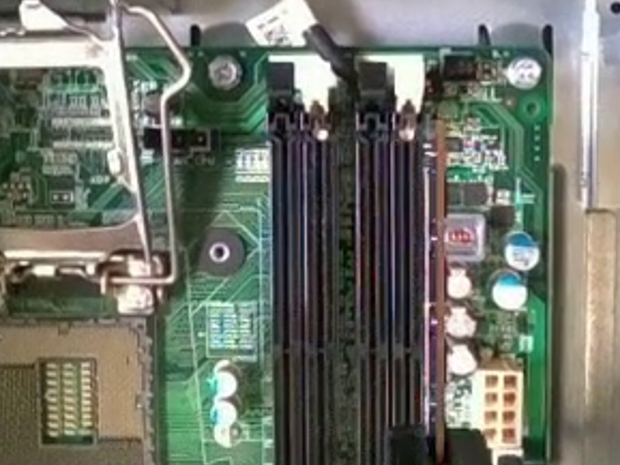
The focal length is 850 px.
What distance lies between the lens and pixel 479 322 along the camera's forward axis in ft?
0.66

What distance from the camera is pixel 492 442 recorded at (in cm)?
19.8

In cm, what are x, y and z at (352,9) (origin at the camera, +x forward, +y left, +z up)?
(21.0, -1.1, 5.6)

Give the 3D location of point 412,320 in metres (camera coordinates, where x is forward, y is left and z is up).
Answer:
(0.201, -0.025, -0.021)

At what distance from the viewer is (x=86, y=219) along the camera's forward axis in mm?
209

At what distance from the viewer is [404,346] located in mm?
202

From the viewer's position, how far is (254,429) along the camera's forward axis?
8.39 inches

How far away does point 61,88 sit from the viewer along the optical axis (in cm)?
20.7

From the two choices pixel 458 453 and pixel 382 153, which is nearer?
pixel 458 453

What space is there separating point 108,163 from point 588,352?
130 millimetres

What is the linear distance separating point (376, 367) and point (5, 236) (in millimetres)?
93

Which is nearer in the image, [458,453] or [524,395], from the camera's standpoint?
[458,453]

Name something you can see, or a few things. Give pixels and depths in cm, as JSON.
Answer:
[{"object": "green motherboard", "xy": [76, 204], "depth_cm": 20.9}, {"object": "ram", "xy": [427, 290], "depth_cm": 20.0}, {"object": "open processor socket", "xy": [67, 397], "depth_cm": 21.4}]

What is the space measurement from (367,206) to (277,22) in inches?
2.02

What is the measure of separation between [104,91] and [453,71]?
84 millimetres

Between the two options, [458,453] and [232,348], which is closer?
[458,453]

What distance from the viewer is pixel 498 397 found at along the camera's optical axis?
198 mm

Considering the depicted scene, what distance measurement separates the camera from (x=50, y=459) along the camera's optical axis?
0.706 feet
